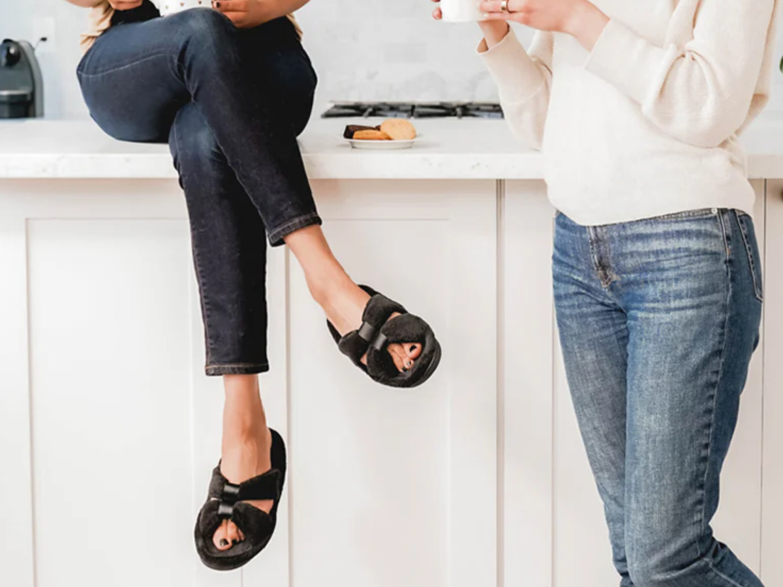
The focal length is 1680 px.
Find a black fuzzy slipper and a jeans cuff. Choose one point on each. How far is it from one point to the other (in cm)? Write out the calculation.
Black fuzzy slipper: pixel (241, 512), depth ≈ 271.4 cm
Jeans cuff: pixel (236, 368), depth ≈ 270.8 cm
Offset across the image ≈ 23.3 cm
Depth offset = 271.4 - 270.8 = 0.6 cm
Total distance = √(offset across the image² + depth offset²) = √(23.3² + 0.6²) = 23.3 cm
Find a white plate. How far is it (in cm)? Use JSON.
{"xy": [380, 144], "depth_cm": 286.2}
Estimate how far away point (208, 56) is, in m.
2.650
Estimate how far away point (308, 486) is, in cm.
297.1
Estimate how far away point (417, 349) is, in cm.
260.0
